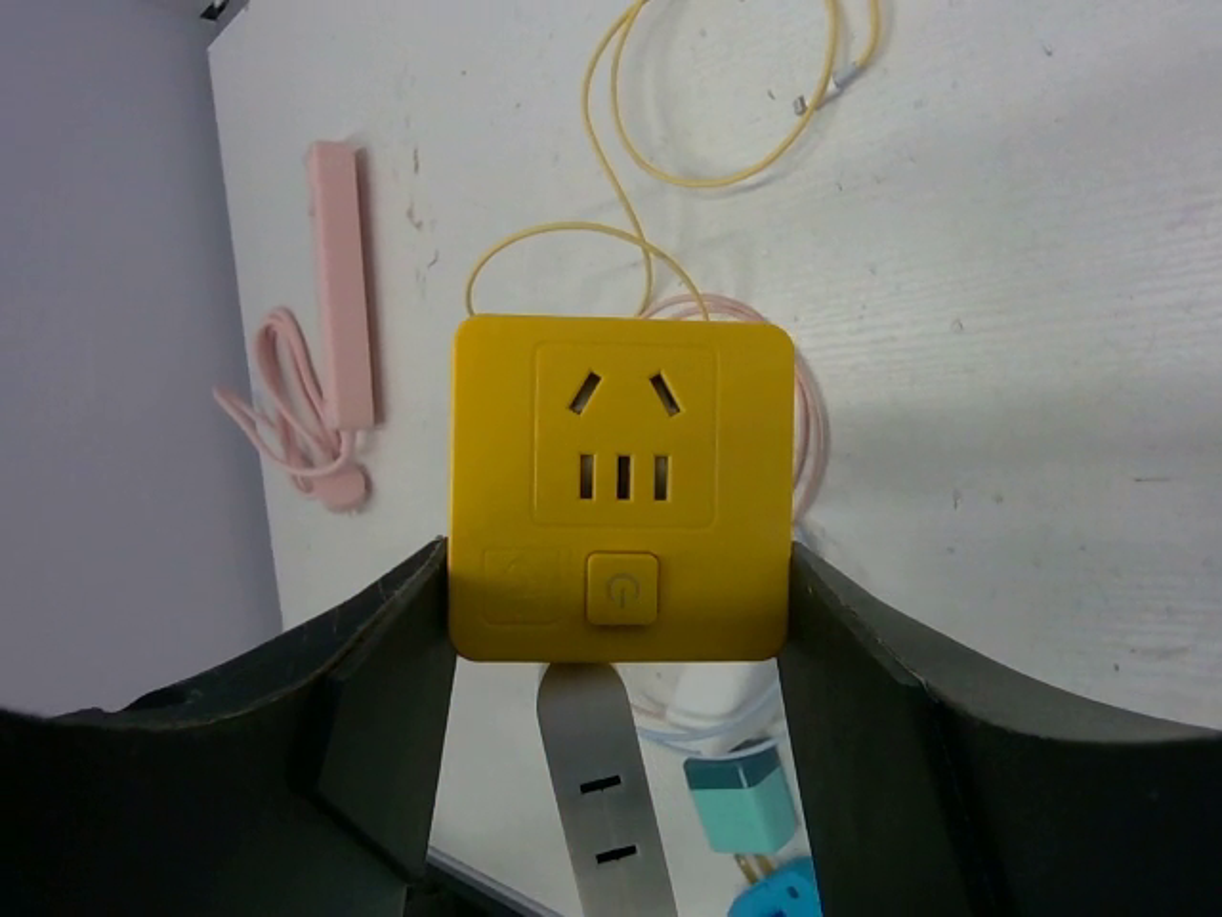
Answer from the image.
Query: Taking the camera as the origin, where is the pink adapter? Express it as x, y, z in cm along x forward, y right, z up.
Result: [52.8, -20.4, 4.3]
Query: in camera coordinates (x forward, y right, z up), what is the position of the yellow plug? use cm.
Result: [12.6, -0.1, 0.3]
